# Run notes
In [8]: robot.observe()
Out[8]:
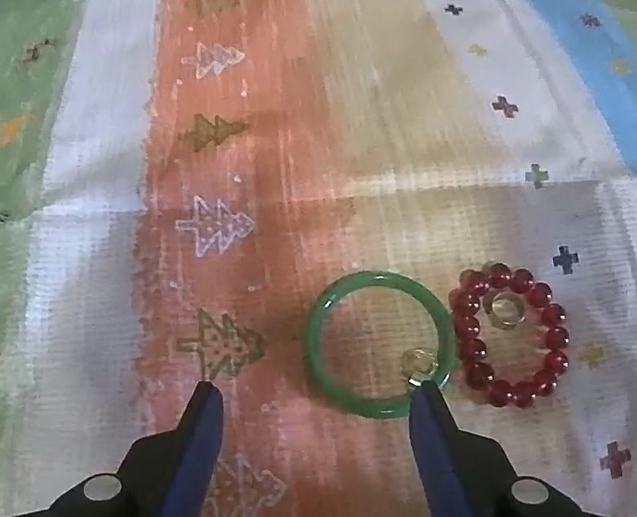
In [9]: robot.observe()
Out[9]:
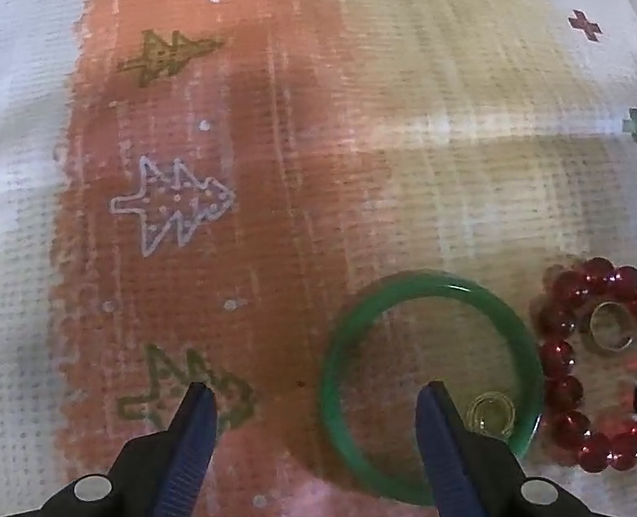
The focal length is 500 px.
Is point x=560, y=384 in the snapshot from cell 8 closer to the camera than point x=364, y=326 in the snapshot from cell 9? No
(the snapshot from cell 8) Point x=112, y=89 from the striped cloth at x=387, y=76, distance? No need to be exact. Around 19cm
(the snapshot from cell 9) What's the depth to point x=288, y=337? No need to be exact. Around 15cm
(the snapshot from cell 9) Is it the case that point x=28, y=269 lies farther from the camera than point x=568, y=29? No
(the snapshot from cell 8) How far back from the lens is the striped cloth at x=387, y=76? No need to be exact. Around 32cm
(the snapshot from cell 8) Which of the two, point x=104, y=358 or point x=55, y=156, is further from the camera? Point x=55, y=156
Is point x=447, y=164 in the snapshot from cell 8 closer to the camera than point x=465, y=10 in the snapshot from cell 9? No
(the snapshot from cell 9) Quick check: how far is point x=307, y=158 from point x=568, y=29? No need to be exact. Around 14cm
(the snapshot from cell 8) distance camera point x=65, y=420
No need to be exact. Around 21cm
